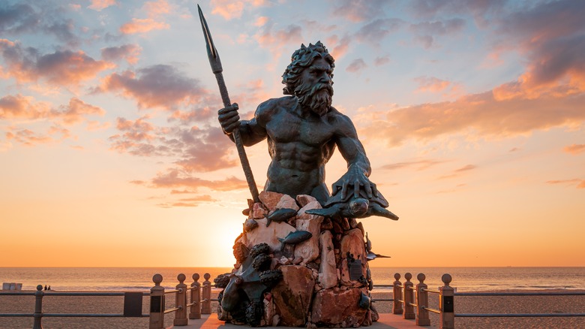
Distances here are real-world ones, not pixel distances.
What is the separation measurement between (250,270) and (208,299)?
331 cm

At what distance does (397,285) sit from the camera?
9492 mm

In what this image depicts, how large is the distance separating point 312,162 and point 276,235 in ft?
3.48

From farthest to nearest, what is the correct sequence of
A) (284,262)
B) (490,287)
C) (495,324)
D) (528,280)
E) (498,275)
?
1. (498,275)
2. (528,280)
3. (490,287)
4. (495,324)
5. (284,262)

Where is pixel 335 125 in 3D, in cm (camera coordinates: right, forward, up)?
(55, 684, 50)

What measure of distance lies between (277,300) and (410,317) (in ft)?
10.6

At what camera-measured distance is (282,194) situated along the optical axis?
679cm

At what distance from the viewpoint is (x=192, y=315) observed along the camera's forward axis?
8398 millimetres

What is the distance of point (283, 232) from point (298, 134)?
1258 millimetres

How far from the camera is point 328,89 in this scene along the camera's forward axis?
6.64m

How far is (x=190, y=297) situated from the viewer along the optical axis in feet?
28.0

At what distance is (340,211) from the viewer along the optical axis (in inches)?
235

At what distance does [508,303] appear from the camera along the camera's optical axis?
944 inches

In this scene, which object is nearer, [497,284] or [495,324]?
[495,324]

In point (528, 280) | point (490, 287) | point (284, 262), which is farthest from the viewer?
point (528, 280)

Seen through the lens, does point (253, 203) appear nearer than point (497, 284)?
Yes

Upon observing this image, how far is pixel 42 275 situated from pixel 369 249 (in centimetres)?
8164

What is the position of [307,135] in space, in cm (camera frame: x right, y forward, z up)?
(19, 677, 37)

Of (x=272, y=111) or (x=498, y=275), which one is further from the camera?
(x=498, y=275)

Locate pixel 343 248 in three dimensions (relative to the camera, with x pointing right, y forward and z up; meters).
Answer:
(0.62, 6.42, -1.01)

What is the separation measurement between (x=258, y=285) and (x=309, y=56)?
9.38 feet

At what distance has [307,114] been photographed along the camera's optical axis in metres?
6.87

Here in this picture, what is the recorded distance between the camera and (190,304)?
808 cm
